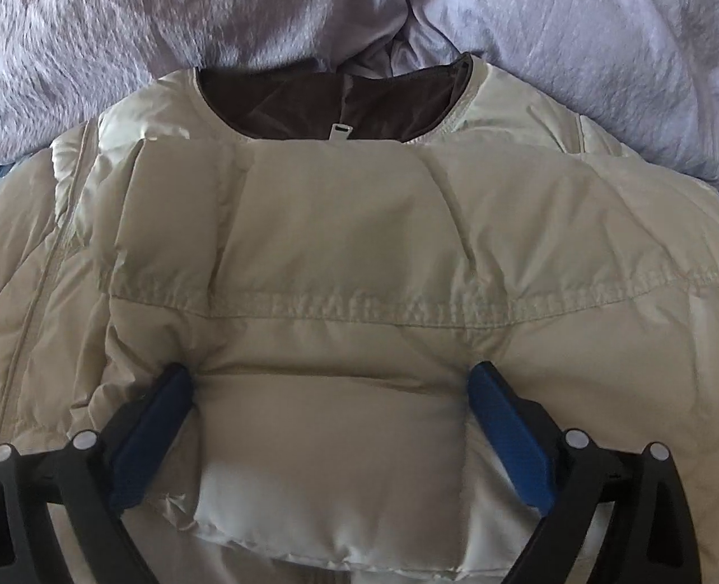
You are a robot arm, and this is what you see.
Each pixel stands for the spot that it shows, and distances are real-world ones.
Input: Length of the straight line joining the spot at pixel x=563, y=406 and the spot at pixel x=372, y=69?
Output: 260 millimeters
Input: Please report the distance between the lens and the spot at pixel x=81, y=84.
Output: 171 millimeters
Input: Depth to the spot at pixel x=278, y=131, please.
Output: 176 millimeters
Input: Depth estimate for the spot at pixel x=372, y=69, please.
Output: 234 millimeters
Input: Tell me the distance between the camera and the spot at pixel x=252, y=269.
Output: 111 millimeters
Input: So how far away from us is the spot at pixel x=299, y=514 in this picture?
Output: 85 millimeters
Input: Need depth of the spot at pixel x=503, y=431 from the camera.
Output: 87 millimeters
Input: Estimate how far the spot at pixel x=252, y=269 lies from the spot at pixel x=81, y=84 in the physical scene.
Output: 250 millimeters
